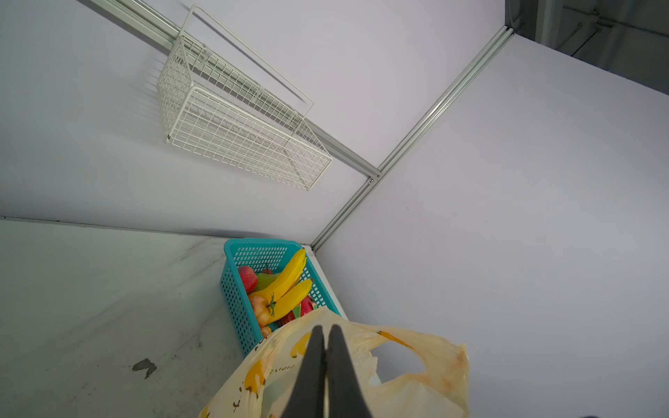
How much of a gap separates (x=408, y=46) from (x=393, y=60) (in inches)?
1.90

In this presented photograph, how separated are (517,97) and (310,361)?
0.892 m

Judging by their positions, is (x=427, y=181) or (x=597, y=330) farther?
(x=427, y=181)

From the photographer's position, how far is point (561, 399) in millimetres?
537

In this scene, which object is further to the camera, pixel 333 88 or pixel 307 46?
pixel 333 88

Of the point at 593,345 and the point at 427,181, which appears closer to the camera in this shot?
the point at 593,345

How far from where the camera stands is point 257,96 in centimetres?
45.3

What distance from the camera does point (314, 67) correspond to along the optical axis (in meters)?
0.492

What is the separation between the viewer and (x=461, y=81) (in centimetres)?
76.1

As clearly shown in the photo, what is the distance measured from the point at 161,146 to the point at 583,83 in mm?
1005

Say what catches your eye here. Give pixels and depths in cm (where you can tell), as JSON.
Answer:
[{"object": "white wire basket", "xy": [245, 133]}, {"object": "teal basket", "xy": [232, 289], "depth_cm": 51.3}]

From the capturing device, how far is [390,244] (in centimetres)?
83.7

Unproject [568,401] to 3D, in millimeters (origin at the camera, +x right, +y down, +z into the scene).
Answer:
(540, 413, 531)

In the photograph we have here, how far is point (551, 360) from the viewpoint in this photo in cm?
55.6

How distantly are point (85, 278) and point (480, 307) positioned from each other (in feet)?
2.911

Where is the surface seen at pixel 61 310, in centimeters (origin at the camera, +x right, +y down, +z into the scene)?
(-40.8, 15.0, 35.9)

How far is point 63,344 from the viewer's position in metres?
0.337

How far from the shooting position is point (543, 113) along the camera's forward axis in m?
0.641
